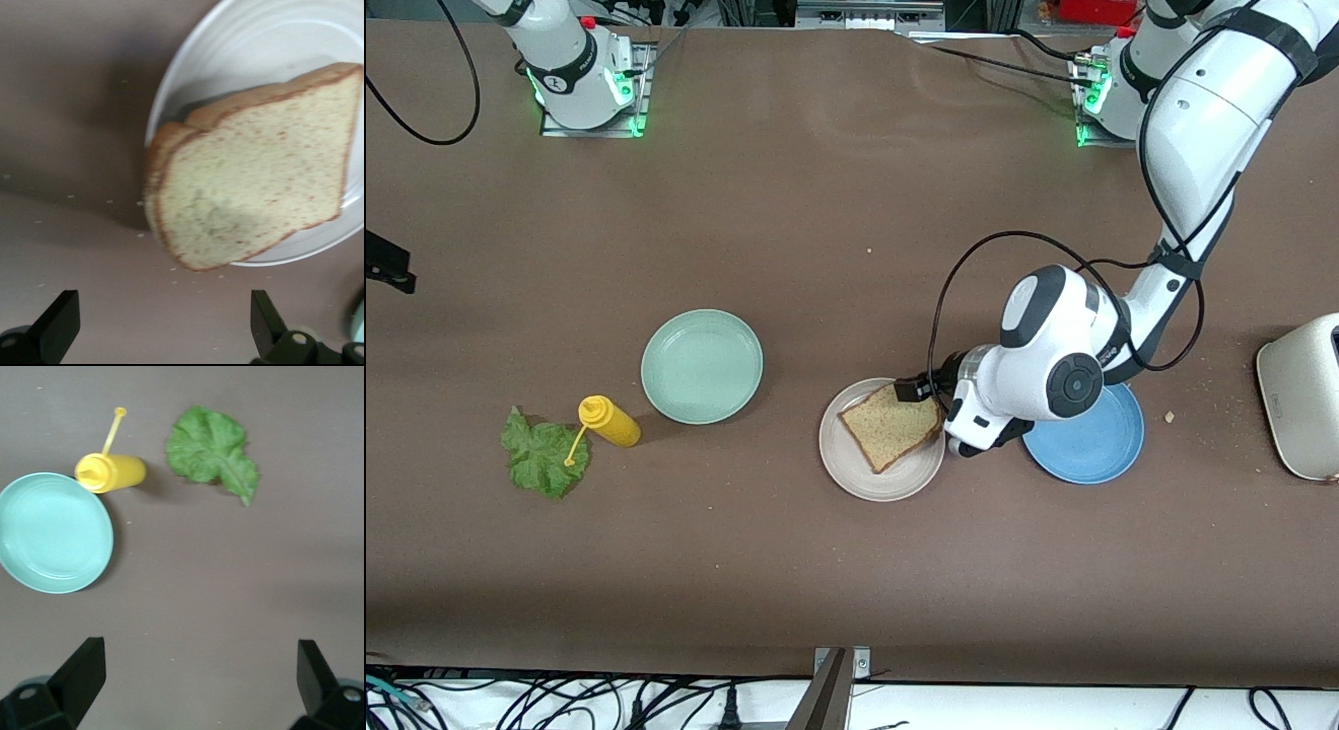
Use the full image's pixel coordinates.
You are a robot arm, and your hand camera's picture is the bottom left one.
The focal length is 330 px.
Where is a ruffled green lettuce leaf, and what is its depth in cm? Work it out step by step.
Position in the image: (211, 454)
Endpoints: (171, 431), (257, 469)
Span in pixels = √((257 - 171)² + (469 - 431)²) = 94 px
Real span ≈ 14.6 cm
Depth = focal length × real span / span in pixels = 330 × 14.6 / 94 = 51.3 cm
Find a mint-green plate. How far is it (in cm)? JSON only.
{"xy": [52, 532], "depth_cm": 54.2}
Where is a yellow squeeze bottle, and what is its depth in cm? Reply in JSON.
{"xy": [113, 470], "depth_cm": 39.5}
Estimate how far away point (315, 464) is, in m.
0.52
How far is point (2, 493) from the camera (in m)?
0.51
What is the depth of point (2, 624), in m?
0.58
